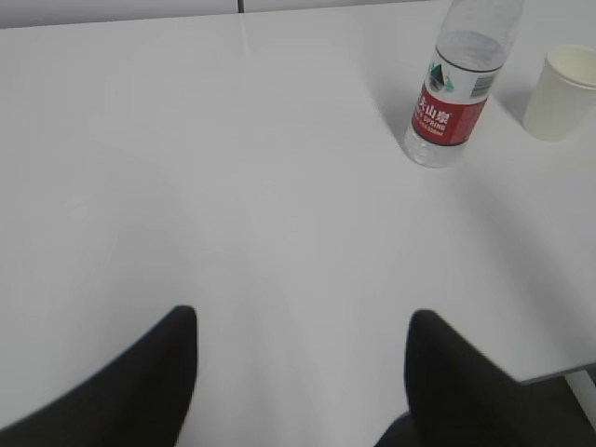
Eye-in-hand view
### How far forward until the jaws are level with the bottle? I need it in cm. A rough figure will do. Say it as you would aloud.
Thirty-one centimetres.

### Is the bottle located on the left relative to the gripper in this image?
No.

